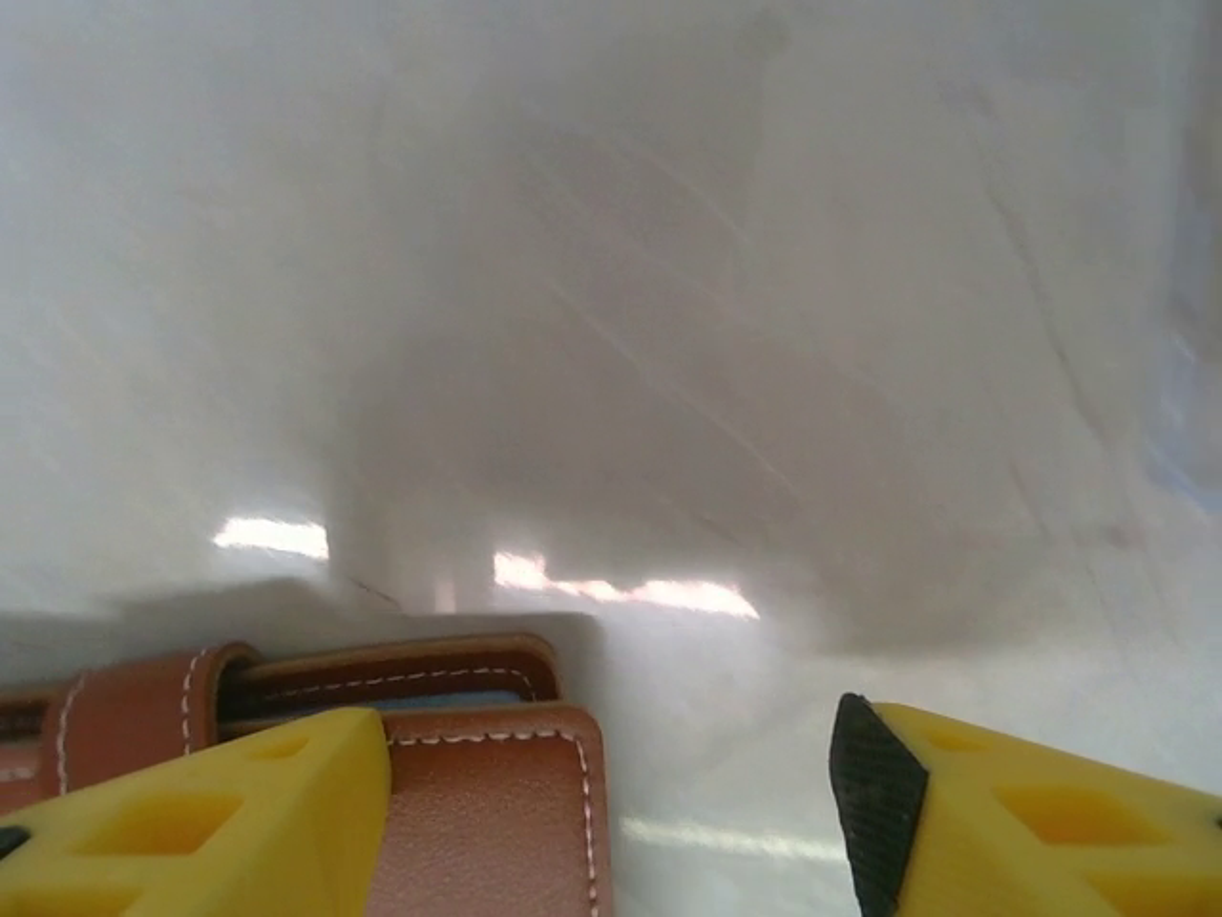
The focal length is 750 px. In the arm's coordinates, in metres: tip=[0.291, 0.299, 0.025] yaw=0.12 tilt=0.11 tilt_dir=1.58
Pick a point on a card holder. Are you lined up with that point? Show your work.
Card holder: pixel (487, 812)
Going straight down, the gripper lands at: (613, 729)
Gap right in the picture ≈ -0.016 m
Gap up in the picture ≈ -0.009 m
Picture right, in the arm's axes = (cos(yaw), sin(yaw)) = (cos(0.12), sin(0.12)) = (0.993, 0.120)
Picture up, in the arm's axes = (-sin(yaw), cos(yaw)) = (-0.120, 0.993)
Move = gap right · picture right + gap up · picture up = -0.016 · (0.993, 0.120) + (-0.009) · (-0.120, 0.993) = (-0.015, -0.011) m
Target = tip + move = (0.291, 0.299) + (-0.015, -0.011) = (0.276, 0.288) m
Length of the move = √((-0.015)² + (-0.011)²) = 0.019 m
Lined up (within 0.02 m)? 0.019 < 0.02, so yes
